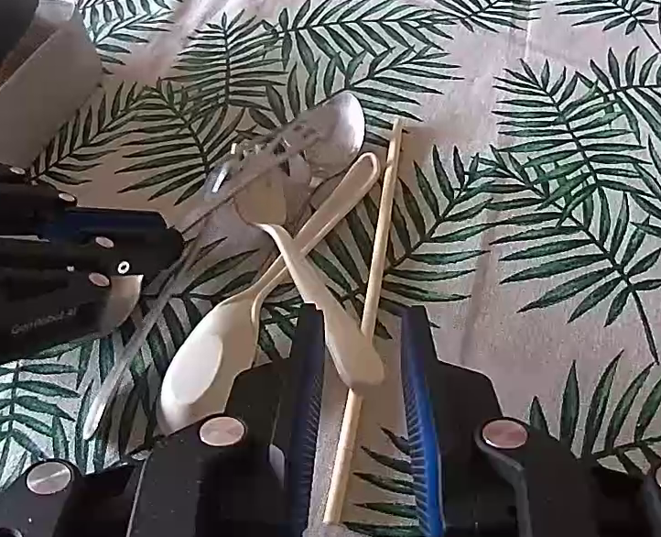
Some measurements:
Ranking the point at (97, 395) and the point at (380, 197) by depth, the farther comes out as the point at (380, 197).
The point at (514, 204) appears at a camera distance of 24.7 cm.
Between the point at (365, 306) and the point at (111, 175), the one that lies farther from the camera is the point at (111, 175).
